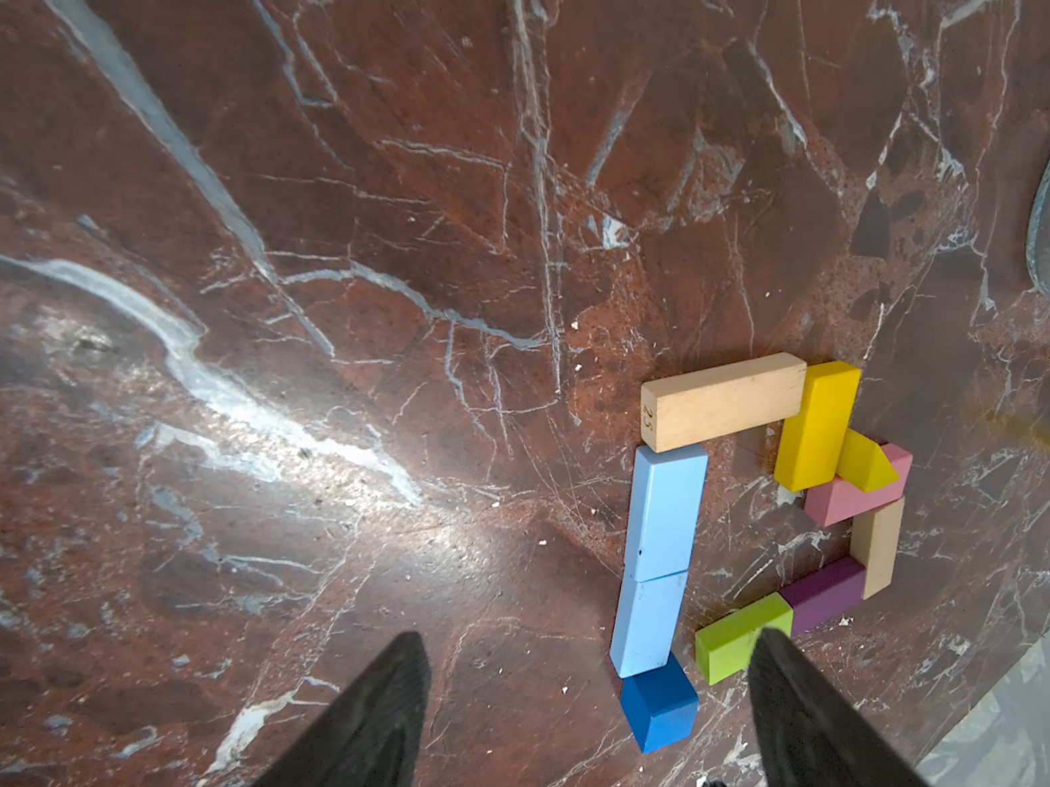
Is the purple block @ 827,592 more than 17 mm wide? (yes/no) yes
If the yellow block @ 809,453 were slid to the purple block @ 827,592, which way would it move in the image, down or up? down
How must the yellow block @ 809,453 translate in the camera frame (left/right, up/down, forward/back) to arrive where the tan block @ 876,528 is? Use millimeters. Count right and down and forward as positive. [66, 49, 52]
